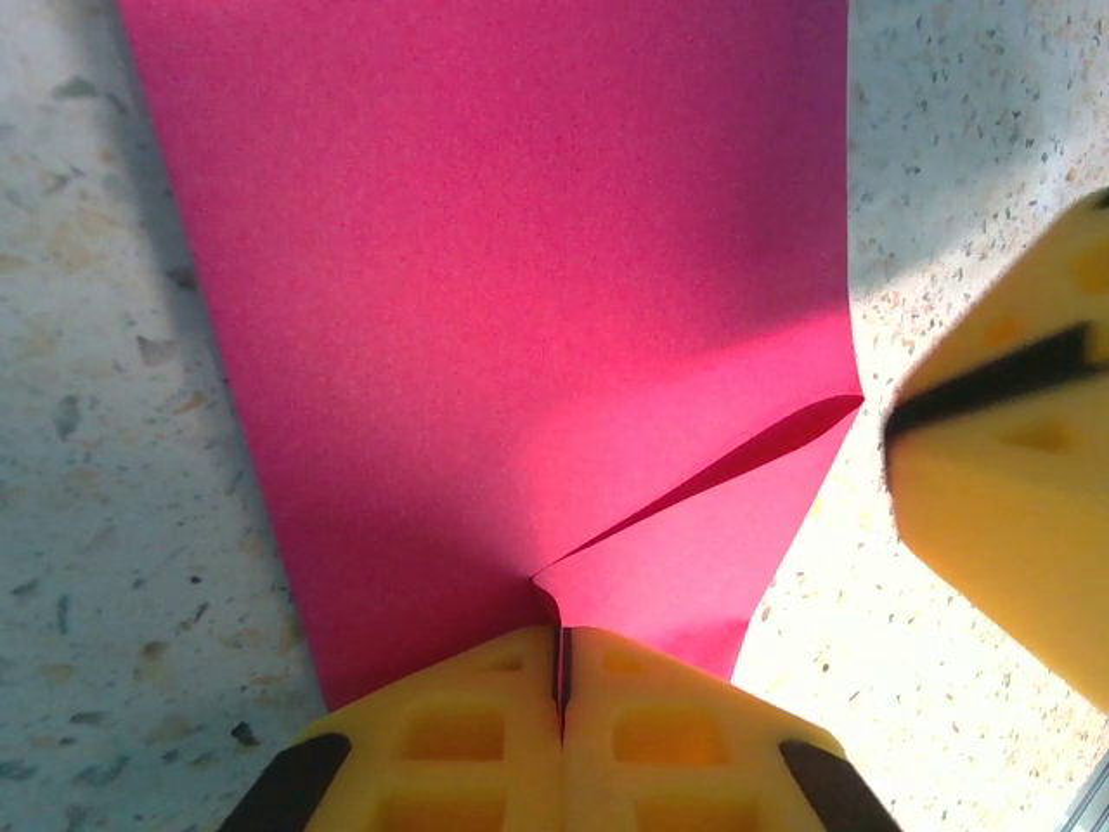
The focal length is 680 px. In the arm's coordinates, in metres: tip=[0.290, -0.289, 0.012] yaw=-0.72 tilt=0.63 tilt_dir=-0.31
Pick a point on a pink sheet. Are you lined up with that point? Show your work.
Pink sheet: pixel (517, 243)
Spot straight below the gripper: (553, 654)
Offset right in the picture ≈ -0.006 m
Offset up in the picture ≈ 0.056 m
Picture right, in the arm's axes = (cos(yaw), sin(yaw)) = (cos(-0.72), sin(-0.72)) = (0.752, -0.659)
Picture up, in the arm's axes = (-sin(yaw), cos(yaw)) = (0.659, 0.752)
Move = offset right * picture right + offset up * picture up = -0.006 * (0.752, -0.659) + 0.056 * (0.659, 0.752) = (0.032, 0.046) m
New position = tip + move = (0.290, -0.289) + (0.032, 0.046) = (0.322, -0.243) m
Length of the move = sqrt(0.032^2 + 0.046^2) = 0.056 m
Lined up (within 0.02 m)? 0.056 >= 0.02, so no
